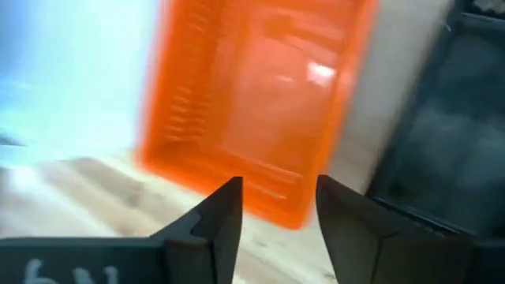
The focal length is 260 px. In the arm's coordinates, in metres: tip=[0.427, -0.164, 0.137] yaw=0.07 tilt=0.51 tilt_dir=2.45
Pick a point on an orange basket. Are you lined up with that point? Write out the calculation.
Orange basket: at (258, 62)
Where the gripper would land: (322, 160)
Gap right in the picture ≈ -0.056 m
Gap up in the picture ≈ 0.091 m
Picture right, in the arm's axes = (cos(yaw), sin(yaw)) = (cos(0.07), sin(0.07)) = (0.998, 0.070)
Picture up, in the arm's axes = (-sin(yaw), cos(yaw)) = (-0.070, 0.998)
Move = gap right * picture right + gap up * picture up = -0.056 * (0.998, 0.070) + 0.091 * (-0.070, 0.998) = (-0.062, 0.087) m
New position = tip + move = (0.427, -0.164) + (-0.062, 0.087) = (0.365, -0.077) m
Length of the move = sqrt((-0.062)^2 + 0.087^2) = 0.107 m
Lined up (within 0.02 m)? 0.107 >= 0.02, so no
